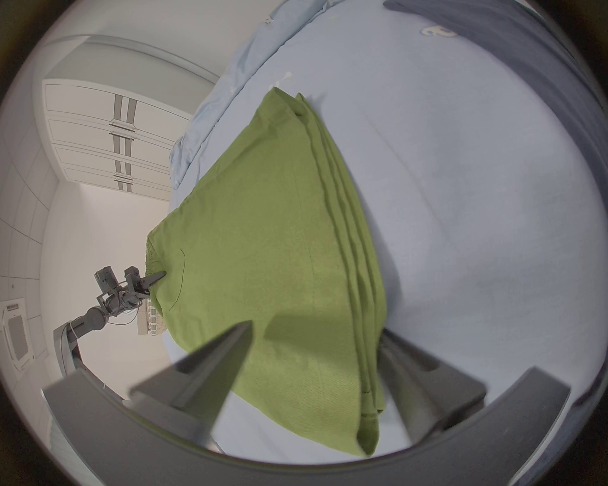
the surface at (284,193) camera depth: 5.0 inches.
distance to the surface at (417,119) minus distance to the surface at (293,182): -1.9 inches.
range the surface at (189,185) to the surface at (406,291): 24.7 inches.
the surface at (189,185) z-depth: 18.4 inches.
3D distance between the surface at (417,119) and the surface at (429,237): 2.8 inches.
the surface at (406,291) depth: 2.7 inches.
